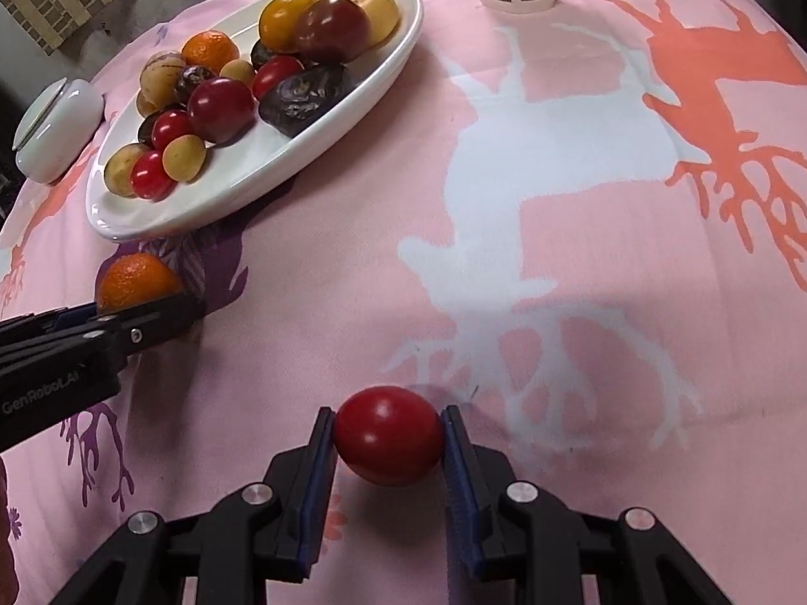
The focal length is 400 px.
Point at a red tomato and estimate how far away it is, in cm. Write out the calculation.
Position in the image: (387, 428)
Edges: (334, 436), (443, 436)
Apparent span = 443 − 334 = 109 px
Actual span ≈ 3.1 cm
Depth = focal length × actual span / apparent span = 400 × 3.1 / 109 = 11.4 cm
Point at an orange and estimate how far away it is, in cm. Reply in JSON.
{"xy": [136, 279], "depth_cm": 14.5}
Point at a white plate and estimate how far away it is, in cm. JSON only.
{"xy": [275, 157], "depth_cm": 14.4}
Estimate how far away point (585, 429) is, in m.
0.110
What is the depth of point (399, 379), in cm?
13.6
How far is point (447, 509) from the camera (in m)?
0.116
